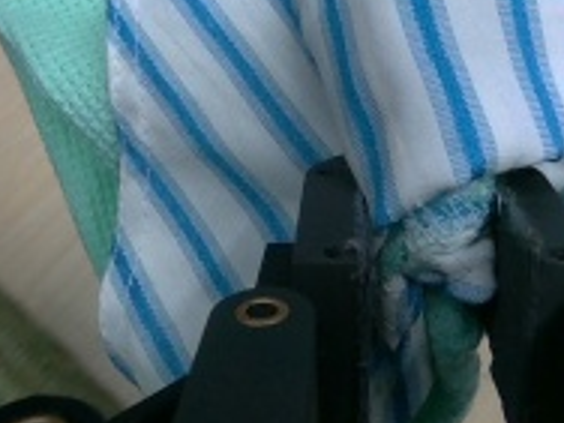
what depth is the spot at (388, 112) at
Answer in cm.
8.8 centimetres

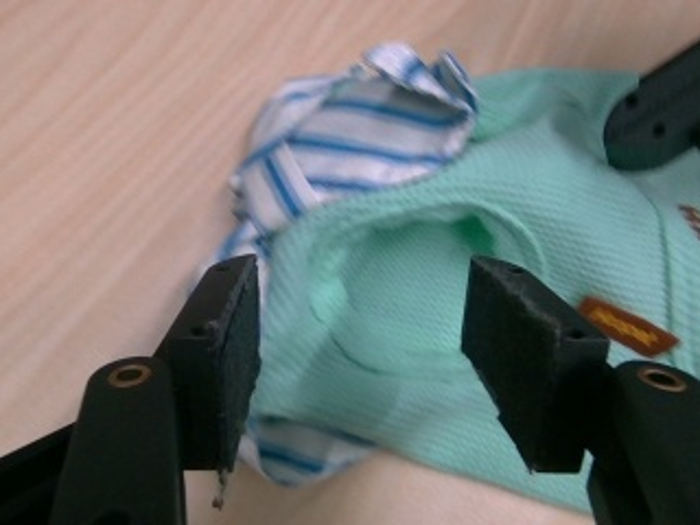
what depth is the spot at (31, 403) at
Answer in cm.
13.5 centimetres

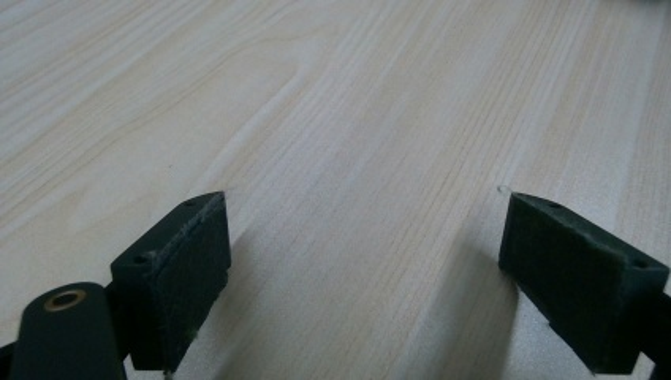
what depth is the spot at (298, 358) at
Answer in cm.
9.1 centimetres

